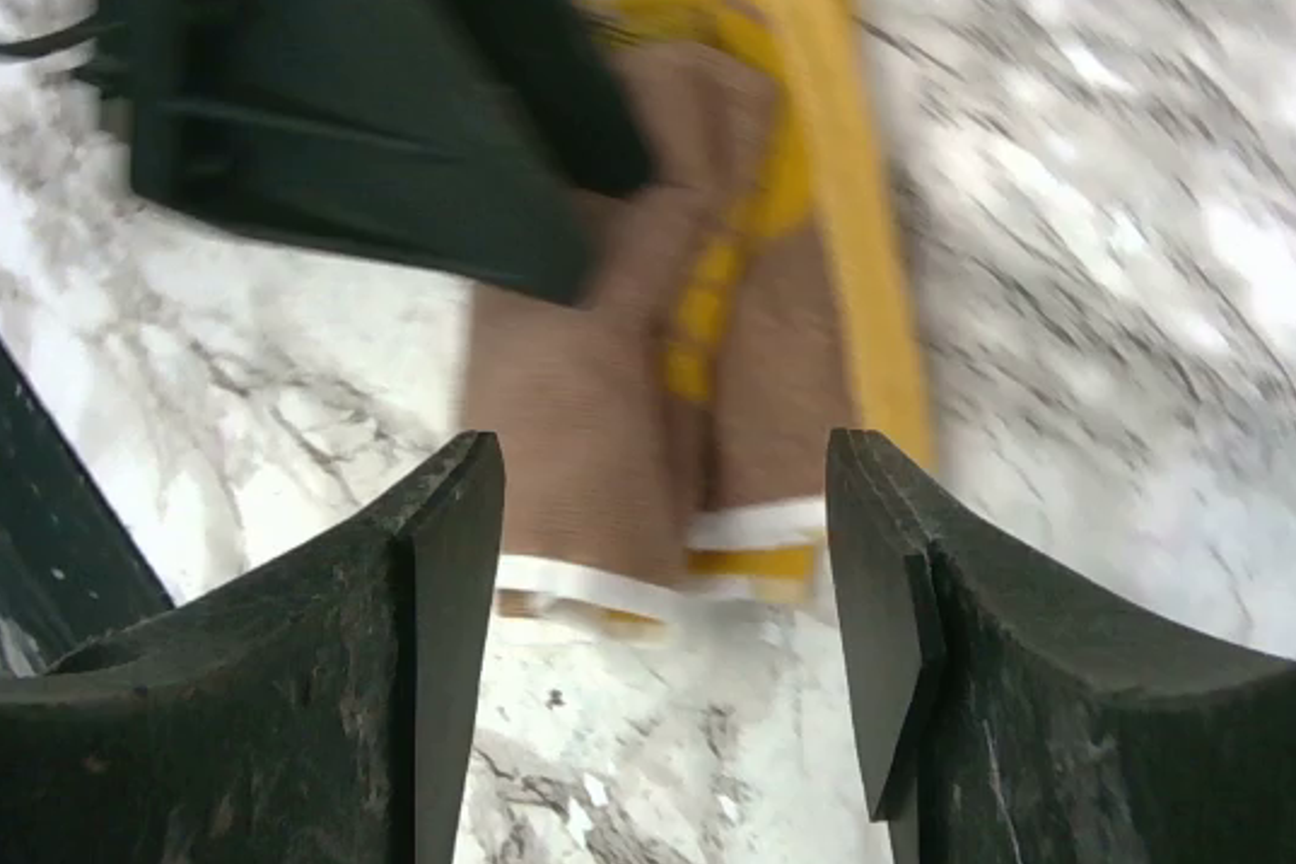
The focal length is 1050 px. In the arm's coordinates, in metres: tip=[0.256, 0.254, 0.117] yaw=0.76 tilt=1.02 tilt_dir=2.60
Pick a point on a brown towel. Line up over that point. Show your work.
Brown towel: at (568, 384)
Going straight down, the gripper lands at: (865, 430)
Gap right in the picture ≈ -0.049 m
Gap up in the picture ≈ 0.011 m
Picture right, in the arm's axes = (cos(yaw), sin(yaw)) = (cos(0.76), sin(0.76)) = (0.725, 0.689)
Picture up, in the arm's axes = (-sin(yaw), cos(yaw)) = (-0.689, 0.725)
Move = gap right · picture right + gap up · picture up = -0.049 · (0.725, 0.689) + 0.011 · (-0.689, 0.725) = (-0.043, -0.026) m
Target = tip + move = (0.256, 0.254) + (-0.043, -0.026) = (0.213, 0.228) m
Length of the move = √((-0.043)² + (-0.026)²) = 0.050 m
Lined up to begin with (within 0.02 m)? 0.050 ≥ 0.02, so no
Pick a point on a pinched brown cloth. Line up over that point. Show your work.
Pinched brown cloth: at (660, 397)
Going straight down, the gripper lands at: (865, 430)
Gap right in the picture ≈ -0.037 m
Gap up in the picture ≈ 0.008 m
Picture right, in the arm's axes = (cos(yaw), sin(yaw)) = (cos(0.76), sin(0.76)) = (0.725, 0.689)
Picture up, in the arm's axes = (-sin(yaw), cos(yaw)) = (-0.689, 0.725)
Move = gap right · picture right + gap up · picture up = -0.037 · (0.725, 0.689) + 0.008 · (-0.689, 0.725) = (-0.032, -0.020) m
Target = tip + move = (0.256, 0.254) + (-0.032, -0.020) = (0.224, 0.234) m
Length of the move = √((-0.032)² + (-0.020)²) = 0.038 m
Lined up to begin with (within 0.02 m)? 0.038 ≥ 0.02, so no
